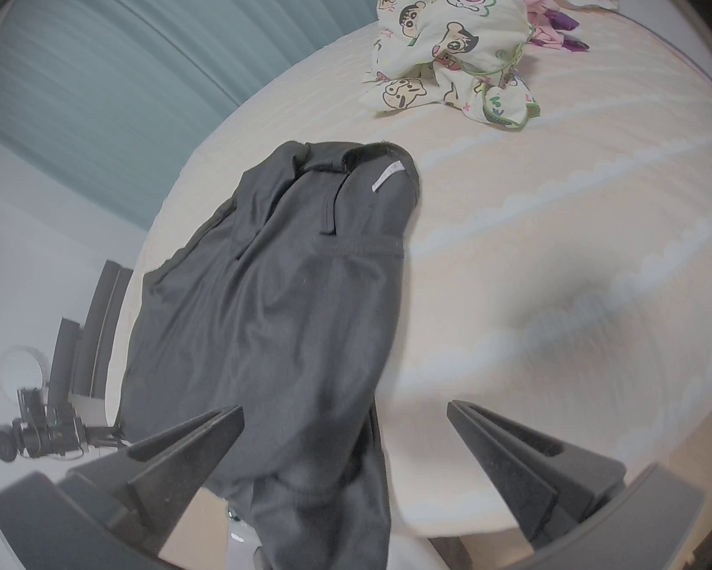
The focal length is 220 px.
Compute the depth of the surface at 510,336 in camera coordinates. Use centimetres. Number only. 10.3
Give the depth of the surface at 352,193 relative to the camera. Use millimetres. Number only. 190
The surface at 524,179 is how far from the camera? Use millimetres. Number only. 131
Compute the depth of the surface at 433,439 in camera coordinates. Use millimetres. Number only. 99
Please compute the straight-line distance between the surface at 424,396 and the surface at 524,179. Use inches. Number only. 6.3
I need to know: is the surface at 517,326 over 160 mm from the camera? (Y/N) N.
